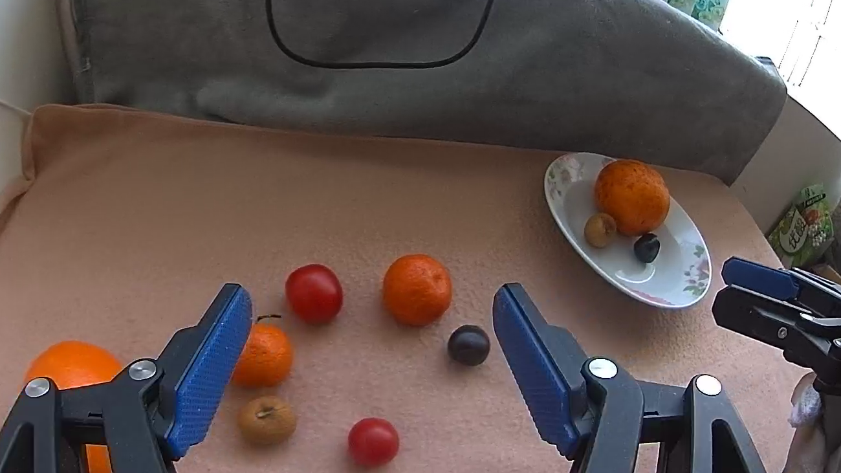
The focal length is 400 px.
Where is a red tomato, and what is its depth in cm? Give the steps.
Pixel: (314, 292)
Endpoints: (304, 265), (324, 323)
Apparent size = √((324 − 304)² + (323 − 265)²) = 61 px
Real size ≈ 3.4 cm
Depth = focal length × real size ÷ apparent size = 400 × 3.4 ÷ 61 = 22.3 cm
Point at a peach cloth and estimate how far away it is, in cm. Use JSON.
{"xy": [186, 206], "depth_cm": 25.5}
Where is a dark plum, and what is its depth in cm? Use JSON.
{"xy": [468, 345], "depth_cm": 19.7}
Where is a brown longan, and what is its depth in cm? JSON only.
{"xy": [266, 420], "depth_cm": 15.0}
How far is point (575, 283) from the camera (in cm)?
25.9
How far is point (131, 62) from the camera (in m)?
0.28
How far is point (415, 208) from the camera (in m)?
0.29
